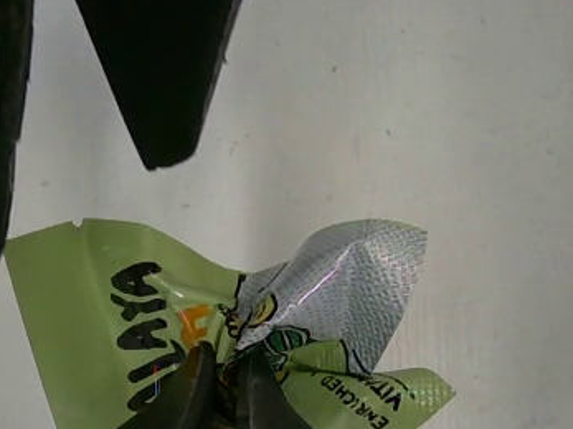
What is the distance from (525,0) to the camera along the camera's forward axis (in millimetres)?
300

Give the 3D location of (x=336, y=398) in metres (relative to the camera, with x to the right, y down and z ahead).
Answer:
(0.010, 0.039, 0.134)

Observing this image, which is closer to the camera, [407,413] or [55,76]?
[407,413]

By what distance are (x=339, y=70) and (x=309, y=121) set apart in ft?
0.087

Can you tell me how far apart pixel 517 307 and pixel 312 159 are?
0.107 meters

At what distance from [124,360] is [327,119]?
7.01 inches

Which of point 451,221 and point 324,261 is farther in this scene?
point 451,221

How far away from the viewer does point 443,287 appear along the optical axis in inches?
10.83

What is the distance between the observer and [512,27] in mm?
298

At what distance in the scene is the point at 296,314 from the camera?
0.435ft

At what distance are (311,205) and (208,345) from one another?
15.6 centimetres

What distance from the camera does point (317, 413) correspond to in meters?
0.133

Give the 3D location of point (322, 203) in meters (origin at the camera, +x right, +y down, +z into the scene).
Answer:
(0.015, -0.004, 0.284)

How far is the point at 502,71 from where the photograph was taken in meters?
0.294

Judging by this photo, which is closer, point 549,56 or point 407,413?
point 407,413

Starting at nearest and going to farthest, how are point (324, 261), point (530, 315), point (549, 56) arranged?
point (324, 261) < point (530, 315) < point (549, 56)

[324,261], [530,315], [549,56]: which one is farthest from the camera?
[549,56]

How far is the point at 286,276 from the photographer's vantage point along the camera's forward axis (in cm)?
13.5

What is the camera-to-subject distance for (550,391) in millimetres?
265

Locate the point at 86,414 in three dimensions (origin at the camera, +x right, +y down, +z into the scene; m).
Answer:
(-0.046, 0.047, 0.144)

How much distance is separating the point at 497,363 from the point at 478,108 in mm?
110

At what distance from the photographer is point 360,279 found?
0.439 ft

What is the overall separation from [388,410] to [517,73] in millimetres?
204
